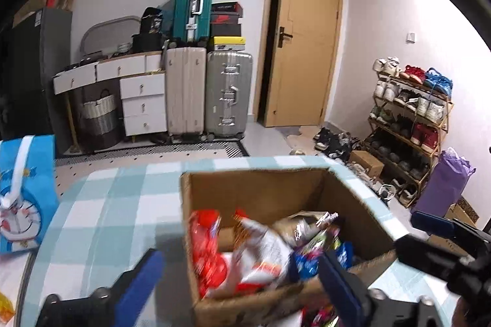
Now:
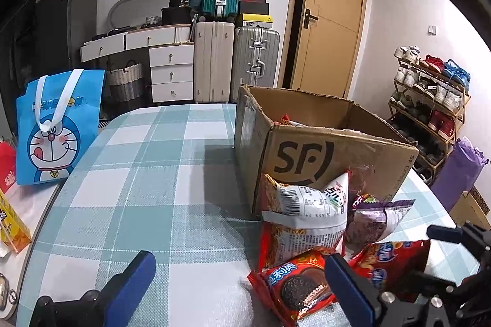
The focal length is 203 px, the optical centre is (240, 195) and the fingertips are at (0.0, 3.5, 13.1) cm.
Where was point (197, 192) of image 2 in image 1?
[148, 305]
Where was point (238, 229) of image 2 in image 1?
out of view
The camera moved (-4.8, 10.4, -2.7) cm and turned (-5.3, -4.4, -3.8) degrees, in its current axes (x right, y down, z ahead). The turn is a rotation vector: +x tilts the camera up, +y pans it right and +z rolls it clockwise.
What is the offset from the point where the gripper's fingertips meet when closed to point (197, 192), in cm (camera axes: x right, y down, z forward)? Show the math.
Match in image 1: (148, 305)
Lens distortion: too large to triangulate
Depth ≈ 23.2 cm
Right of the camera = (x - centre x) · depth / focal length = (197 - 240) · 23.2 / 203 = -4.9 cm
Down from the camera = (y - centre y) · depth / focal length = (192 - 195) · 23.2 / 203 = -0.3 cm
From the fingertips = (right, down, depth) - fingertips = (-4.9, -0.3, 23.2) - (0.0, 3.5, 13.1) = (-4.9, -3.8, 10.1) cm
Between the fingers? no
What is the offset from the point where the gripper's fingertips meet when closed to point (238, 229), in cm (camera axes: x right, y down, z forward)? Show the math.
Match in image 1: out of view, so can't triangulate
Depth ≈ 19.8 cm
Right of the camera = (x - centre x) · depth / focal length = (238 - 240) · 19.8 / 203 = -0.2 cm
Down from the camera = (y - centre y) · depth / focal length = (229 - 195) · 19.8 / 203 = 3.3 cm
From the fingertips = (right, down, depth) - fingertips = (-0.2, 3.3, 19.8) - (0.0, 3.5, 13.1) = (-0.2, -0.2, 6.7) cm
Between the fingers? no
